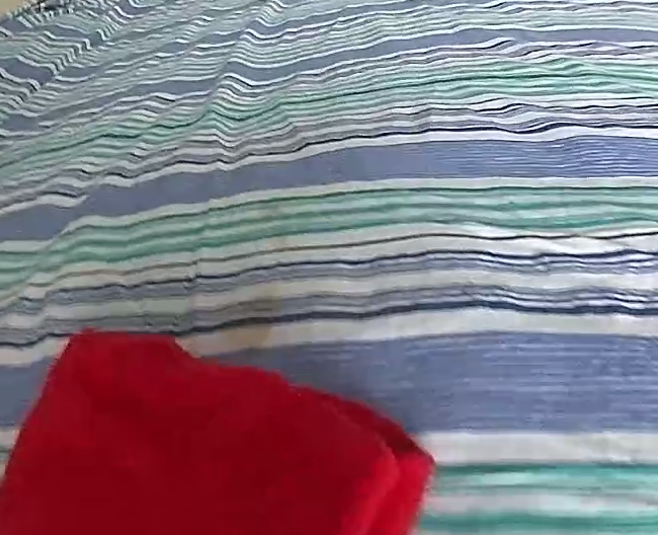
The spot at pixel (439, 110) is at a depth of 18.9 inches.
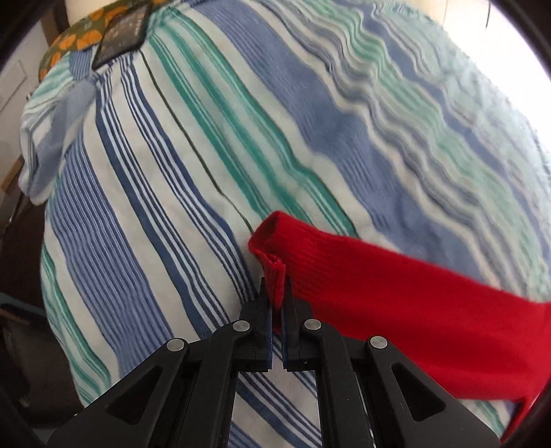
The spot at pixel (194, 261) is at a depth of 4.5 inches.
